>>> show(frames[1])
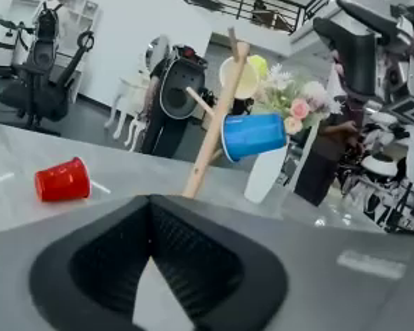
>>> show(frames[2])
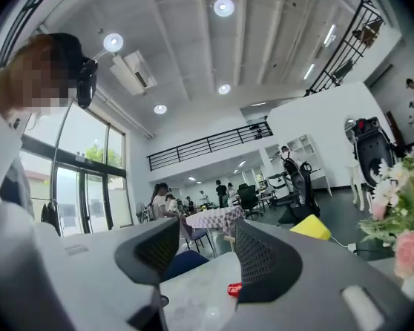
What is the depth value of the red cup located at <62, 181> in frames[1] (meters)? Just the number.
0.29
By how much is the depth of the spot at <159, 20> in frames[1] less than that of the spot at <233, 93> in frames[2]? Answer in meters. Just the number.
2.49
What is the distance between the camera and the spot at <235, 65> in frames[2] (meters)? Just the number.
4.24
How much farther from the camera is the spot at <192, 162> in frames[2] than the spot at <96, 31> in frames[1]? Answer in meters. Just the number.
1.86
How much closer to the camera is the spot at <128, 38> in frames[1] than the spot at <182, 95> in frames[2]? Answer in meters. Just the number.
2.01
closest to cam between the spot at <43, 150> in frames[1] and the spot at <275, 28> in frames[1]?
spot at <43, 150> in frames[1]
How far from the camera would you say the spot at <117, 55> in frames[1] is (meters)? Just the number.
3.16
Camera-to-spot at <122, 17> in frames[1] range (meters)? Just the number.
2.91
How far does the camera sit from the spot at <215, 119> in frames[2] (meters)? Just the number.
5.27
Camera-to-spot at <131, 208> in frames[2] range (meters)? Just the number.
3.45
